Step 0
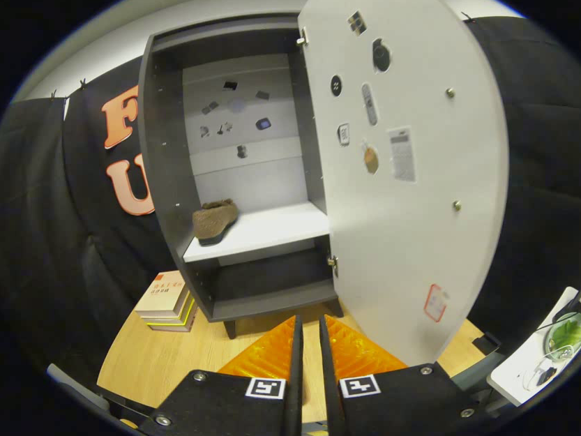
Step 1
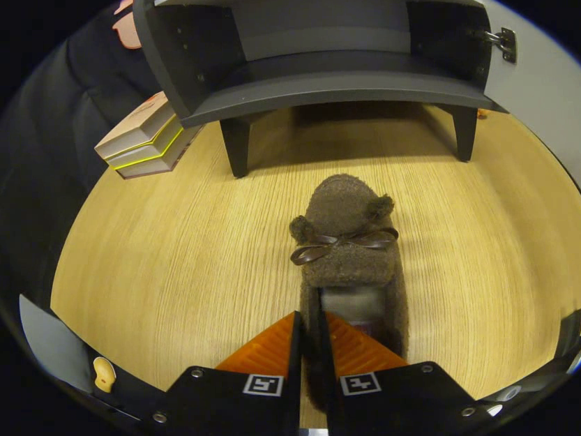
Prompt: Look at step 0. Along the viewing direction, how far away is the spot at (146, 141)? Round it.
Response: roughly 0.35 m

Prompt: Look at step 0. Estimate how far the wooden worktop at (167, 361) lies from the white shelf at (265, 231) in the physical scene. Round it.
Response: roughly 0.49 m

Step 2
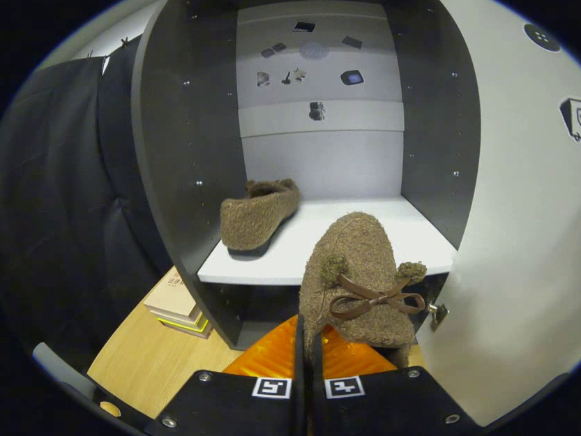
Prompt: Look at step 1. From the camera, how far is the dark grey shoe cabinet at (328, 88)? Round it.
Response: roughly 0.16 m

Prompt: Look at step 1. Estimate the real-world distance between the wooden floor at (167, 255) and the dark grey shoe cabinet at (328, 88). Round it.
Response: roughly 0.25 m

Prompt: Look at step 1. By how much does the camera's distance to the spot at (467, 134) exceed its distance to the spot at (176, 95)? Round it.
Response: roughly 0.04 m

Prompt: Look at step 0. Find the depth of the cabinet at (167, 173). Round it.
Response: roughly 0.45 m

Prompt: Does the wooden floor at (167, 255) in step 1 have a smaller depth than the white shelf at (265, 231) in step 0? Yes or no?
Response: yes

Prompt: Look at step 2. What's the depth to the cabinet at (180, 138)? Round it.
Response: roughly 0.25 m

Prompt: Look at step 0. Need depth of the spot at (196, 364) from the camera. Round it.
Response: roughly 0.42 m

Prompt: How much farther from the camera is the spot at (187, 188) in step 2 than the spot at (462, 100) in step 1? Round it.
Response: 0.13 m

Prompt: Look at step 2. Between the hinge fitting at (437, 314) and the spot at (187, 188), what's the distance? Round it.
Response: roughly 0.40 m

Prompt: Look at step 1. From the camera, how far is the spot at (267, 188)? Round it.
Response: roughly 0.26 m

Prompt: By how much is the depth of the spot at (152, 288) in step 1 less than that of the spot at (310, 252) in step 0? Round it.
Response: 0.53 m

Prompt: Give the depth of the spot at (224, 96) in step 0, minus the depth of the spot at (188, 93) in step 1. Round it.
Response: 0.44 m

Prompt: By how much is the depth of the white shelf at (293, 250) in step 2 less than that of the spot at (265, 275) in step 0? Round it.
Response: 0.34 m

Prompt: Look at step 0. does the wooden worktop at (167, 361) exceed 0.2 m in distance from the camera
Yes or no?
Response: yes

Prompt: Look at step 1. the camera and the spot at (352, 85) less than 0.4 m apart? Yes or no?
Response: yes

